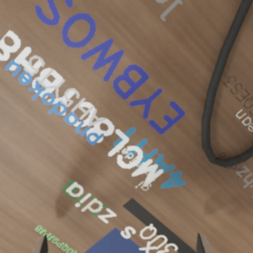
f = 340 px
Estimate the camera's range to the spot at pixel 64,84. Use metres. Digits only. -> 0.135
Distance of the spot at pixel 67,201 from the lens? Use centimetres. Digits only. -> 15.7
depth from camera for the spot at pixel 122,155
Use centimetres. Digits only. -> 14.8
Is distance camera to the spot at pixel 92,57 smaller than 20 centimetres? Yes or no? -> yes
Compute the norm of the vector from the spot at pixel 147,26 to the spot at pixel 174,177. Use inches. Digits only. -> 2.6
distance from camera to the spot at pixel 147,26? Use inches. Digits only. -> 5.0
